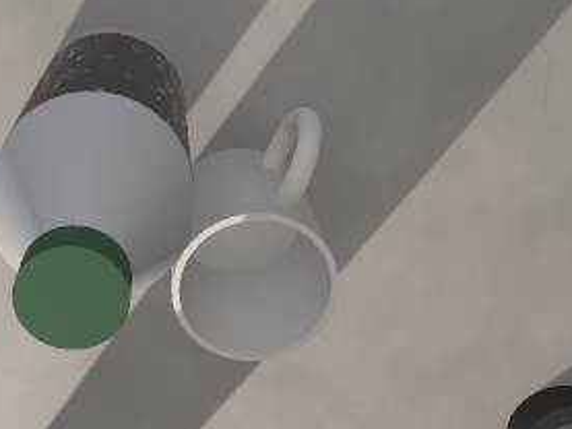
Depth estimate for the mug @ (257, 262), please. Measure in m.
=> About 0.426 m
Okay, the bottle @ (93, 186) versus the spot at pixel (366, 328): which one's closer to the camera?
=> The bottle @ (93, 186)
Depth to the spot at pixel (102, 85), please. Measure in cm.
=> About 27.2 cm
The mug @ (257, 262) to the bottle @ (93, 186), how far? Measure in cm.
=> About 20.5 cm
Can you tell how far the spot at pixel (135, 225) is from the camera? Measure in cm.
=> About 23.0 cm
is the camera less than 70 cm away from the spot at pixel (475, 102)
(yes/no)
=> Yes
